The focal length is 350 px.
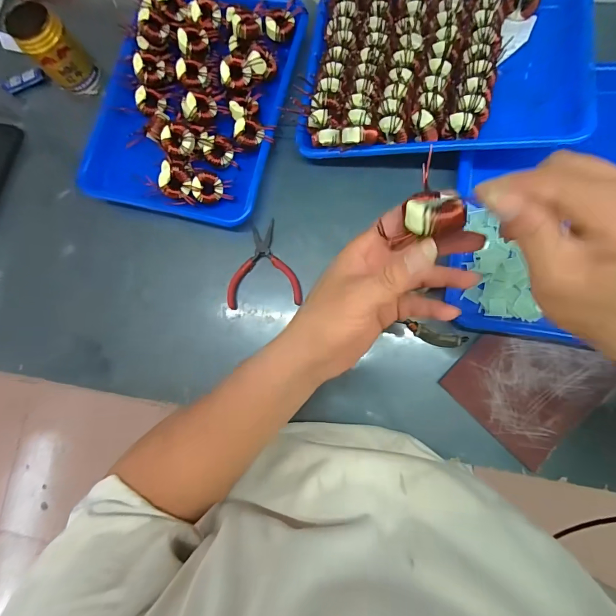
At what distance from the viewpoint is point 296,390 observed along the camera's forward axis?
294mm

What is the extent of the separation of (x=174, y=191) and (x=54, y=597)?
0.40m

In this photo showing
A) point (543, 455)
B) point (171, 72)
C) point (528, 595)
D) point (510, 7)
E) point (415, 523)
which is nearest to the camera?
point (528, 595)

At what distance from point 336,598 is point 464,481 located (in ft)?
0.58

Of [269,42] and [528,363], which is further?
[269,42]

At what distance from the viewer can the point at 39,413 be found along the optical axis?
4.865 ft

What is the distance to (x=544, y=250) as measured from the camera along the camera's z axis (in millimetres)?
198

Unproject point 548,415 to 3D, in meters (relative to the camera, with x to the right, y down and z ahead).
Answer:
(0.274, 0.122, 0.392)

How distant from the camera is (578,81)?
383 mm

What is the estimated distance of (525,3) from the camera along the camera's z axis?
42.0cm

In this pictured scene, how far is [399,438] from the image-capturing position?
38.5 cm

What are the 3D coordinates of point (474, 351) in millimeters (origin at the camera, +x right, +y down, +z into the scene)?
(197, 51, 409)

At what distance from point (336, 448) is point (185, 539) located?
0.16 m

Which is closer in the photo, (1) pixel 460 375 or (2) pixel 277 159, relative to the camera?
(1) pixel 460 375

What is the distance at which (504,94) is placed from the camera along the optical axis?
0.41 meters

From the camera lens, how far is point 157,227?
48.1cm

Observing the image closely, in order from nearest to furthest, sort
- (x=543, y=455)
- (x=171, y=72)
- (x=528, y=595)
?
(x=528, y=595), (x=543, y=455), (x=171, y=72)

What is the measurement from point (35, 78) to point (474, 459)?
81.7 centimetres

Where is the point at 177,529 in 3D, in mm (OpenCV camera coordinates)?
(-105, 180, 290)

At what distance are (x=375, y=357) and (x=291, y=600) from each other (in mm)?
257

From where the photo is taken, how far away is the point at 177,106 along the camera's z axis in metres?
0.49

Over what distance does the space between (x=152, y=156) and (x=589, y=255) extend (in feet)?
1.72

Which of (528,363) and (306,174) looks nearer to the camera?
(528,363)
